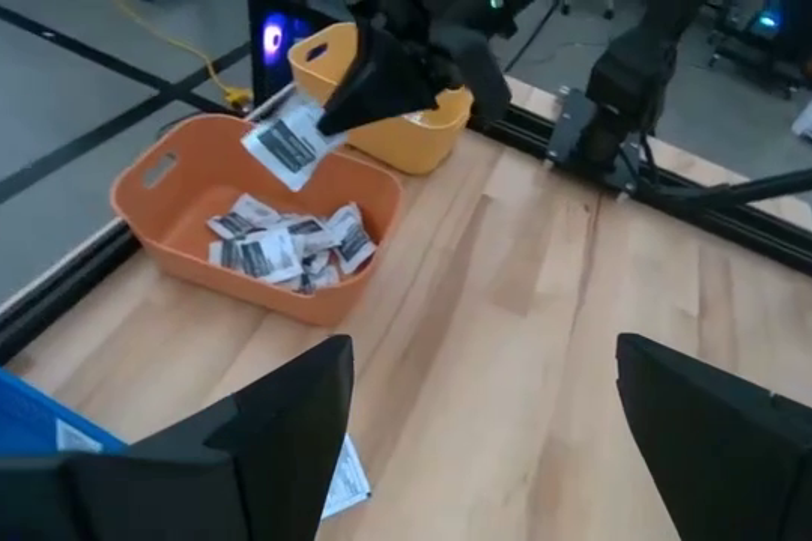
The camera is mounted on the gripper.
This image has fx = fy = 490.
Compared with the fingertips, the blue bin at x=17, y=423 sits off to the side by 28.7 cm to the left.
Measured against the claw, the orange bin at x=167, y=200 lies left.
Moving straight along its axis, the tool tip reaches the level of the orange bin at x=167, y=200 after 31.8 cm.
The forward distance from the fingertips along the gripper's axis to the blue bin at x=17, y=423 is 16.3 cm.
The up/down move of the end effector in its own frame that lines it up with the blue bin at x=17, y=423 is 14.1 cm down.
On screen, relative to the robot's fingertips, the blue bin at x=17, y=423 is lower.
